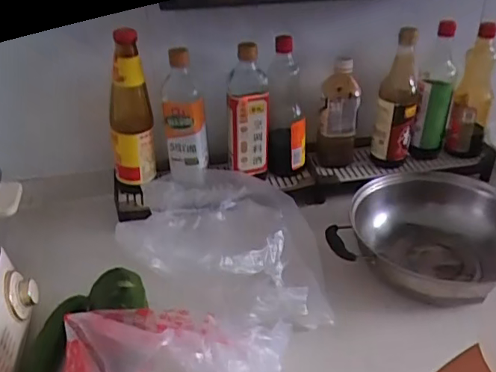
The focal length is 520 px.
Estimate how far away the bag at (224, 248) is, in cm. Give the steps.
Endpoints: (115, 232), (319, 255)
Real size ≈ 29.3 cm
Size in the image = sqrt((319 - 115)^2 + (255 - 232)^2) = 205 px
Depth = focal length * real size / size in the image = 520 * 29.3 / 205 = 74.3 cm
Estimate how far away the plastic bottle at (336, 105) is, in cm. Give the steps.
Endpoints: (344, 56), (334, 167)
Real size ≈ 18.8 cm
Size in the image = sqrt((344 - 334)^2 + (167 - 56)^2) = 111 px
Depth = focal length * real size / size in the image = 520 * 18.8 / 111 = 88.1 cm
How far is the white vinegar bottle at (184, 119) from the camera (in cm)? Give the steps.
Endpoints: (175, 47), (189, 176)
Real size ≈ 20.3 cm
Size in the image = sqrt((189 - 175)^2 + (176 - 47)^2) = 130 px
Depth = focal length * real size / size in the image = 520 * 20.3 / 130 = 81.2 cm
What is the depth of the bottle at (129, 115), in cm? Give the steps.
Endpoints: (126, 26), (136, 185)
Real size ≈ 24.8 cm
Size in the image = sqrt((136 - 126)^2 + (185 - 26)^2) = 159 px
Depth = focal length * real size / size in the image = 520 * 24.8 / 159 = 81.1 cm
